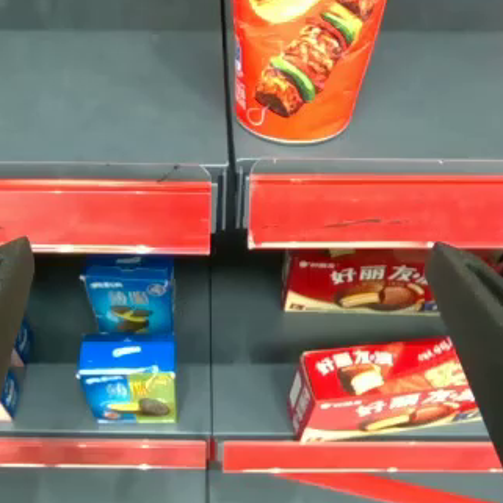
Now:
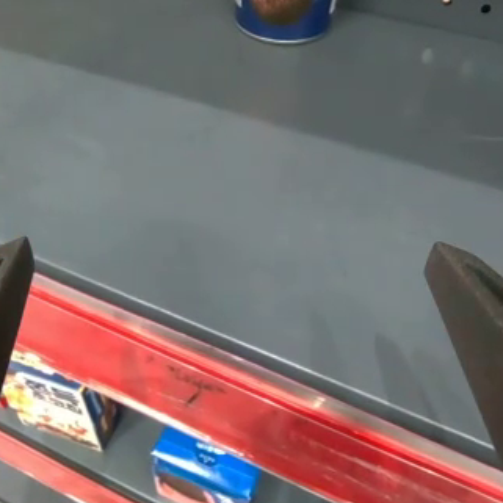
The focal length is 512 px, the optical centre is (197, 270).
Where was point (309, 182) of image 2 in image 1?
out of view
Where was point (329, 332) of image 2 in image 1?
out of view
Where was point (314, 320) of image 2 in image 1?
out of view
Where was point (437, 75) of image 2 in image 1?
out of view
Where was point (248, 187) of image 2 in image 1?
out of view
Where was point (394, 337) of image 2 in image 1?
out of view
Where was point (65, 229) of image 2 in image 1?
out of view
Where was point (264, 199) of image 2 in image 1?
out of view
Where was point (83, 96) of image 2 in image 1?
out of view
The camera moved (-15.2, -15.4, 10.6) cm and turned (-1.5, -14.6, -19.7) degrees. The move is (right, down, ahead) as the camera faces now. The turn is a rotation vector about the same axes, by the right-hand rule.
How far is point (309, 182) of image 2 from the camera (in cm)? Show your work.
In image 1: out of view, so can't triangulate
Depth: about 25.3 cm
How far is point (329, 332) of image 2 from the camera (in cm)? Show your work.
In image 1: out of view, so can't triangulate
Depth: about 20.1 cm
